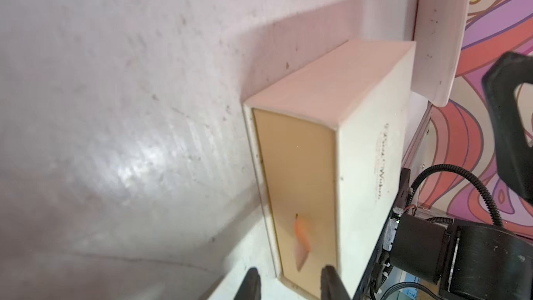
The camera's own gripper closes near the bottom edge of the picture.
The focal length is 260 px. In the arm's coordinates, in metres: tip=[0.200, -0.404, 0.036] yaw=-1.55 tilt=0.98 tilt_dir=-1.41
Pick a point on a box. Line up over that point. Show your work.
Box: at (328, 118)
Going straight down, the gripper lands at: (242, 257)
Offset right in the image ≈ 0.007 m
Offset up in the image ≈ 0.059 m
Image right, in the arm's axes = (cos(yaw), sin(yaw)) = (cos(-1.55), sin(-1.55)) = (0.021, -1.000)
Image up, in the arm's axes = (-sin(yaw), cos(yaw)) = (1.000, 0.021)
Move = offset right · image right + offset up · image up = 0.007 · (0.021, -1.000) + 0.059 · (1.000, 0.021) = (0.059, -0.006) m
Goal = tip + move = (0.200, -0.404) + (0.059, -0.006) = (0.259, -0.410) m
Distance to move = √(0.059² + (-0.006)²) = 0.059 m
Lined up already (within 0.02 m)? 0.059 ≥ 0.02, so no
